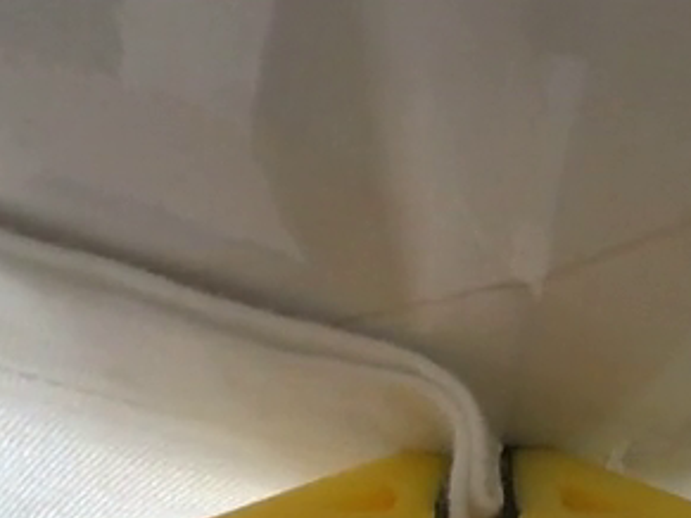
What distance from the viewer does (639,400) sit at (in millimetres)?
76

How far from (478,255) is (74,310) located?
35mm

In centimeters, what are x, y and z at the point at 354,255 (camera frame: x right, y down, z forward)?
(0.1, 0.0, 7.0)

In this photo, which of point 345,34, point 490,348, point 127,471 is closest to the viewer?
point 345,34

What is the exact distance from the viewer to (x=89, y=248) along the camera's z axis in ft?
0.249

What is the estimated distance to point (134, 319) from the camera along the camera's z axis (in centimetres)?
8.1

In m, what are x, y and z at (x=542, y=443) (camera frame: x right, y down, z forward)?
(0.018, 0.016, 0.083)

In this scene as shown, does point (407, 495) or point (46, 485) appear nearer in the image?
point (407, 495)

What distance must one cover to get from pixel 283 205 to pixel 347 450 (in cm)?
3.0

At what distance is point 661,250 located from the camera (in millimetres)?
62

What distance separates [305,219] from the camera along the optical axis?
6.8 centimetres

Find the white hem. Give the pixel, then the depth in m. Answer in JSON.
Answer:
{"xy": [67, 369], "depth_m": 0.088}

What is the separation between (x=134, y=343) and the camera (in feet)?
0.272

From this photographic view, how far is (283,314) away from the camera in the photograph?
0.076 meters

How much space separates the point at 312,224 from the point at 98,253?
1.9 cm

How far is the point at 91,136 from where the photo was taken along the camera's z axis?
66mm

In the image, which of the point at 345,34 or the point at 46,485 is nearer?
the point at 345,34

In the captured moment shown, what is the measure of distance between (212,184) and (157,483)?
44mm
